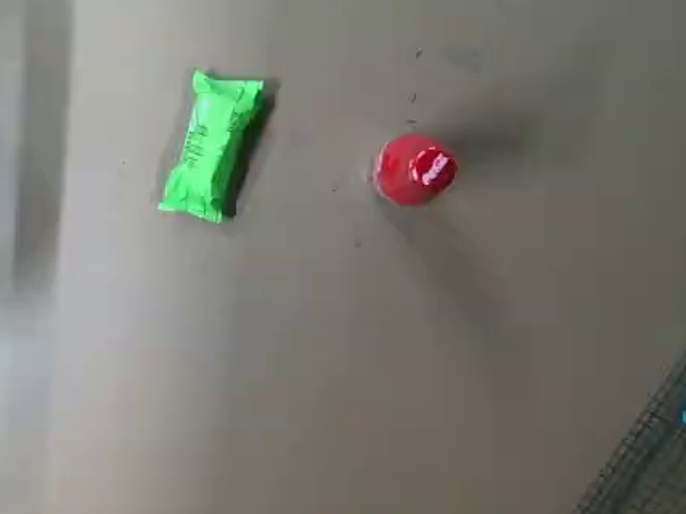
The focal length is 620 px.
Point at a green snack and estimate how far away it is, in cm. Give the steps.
Location: (196, 191)
Edges: (194, 215), (229, 81)
Span in the image = √((229 - 194)² + (215 - 81)²) = 138 px
Actual span ≈ 11.7 cm
Distance from the camera = focal length × actual span / span in the image = 620 × 11.7 / 138 = 52.6 cm
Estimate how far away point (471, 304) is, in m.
0.58
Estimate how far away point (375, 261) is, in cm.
57.3
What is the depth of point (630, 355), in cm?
58.6
